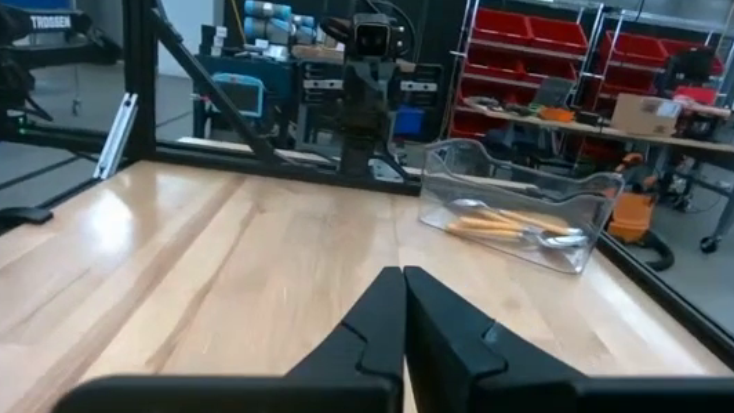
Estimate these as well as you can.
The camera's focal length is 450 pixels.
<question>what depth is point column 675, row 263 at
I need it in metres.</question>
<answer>~3.04 m</answer>
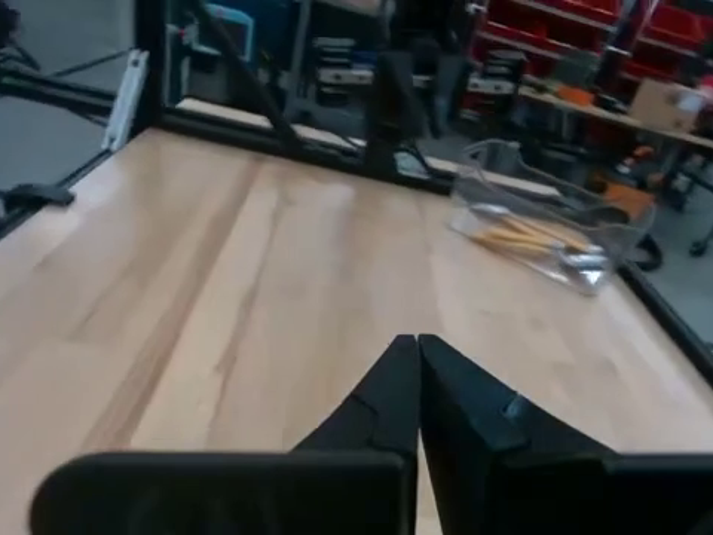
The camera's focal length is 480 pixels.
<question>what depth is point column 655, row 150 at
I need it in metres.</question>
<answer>~3.21 m</answer>
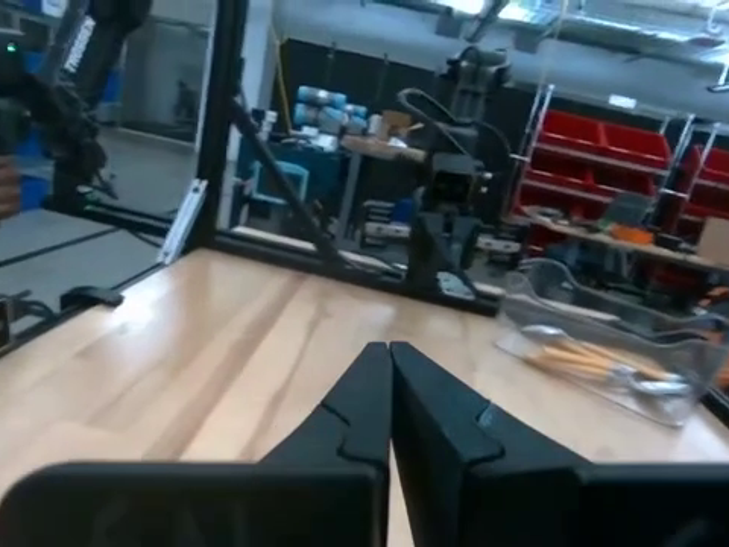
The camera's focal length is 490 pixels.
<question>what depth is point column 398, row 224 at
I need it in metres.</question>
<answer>~0.56 m</answer>
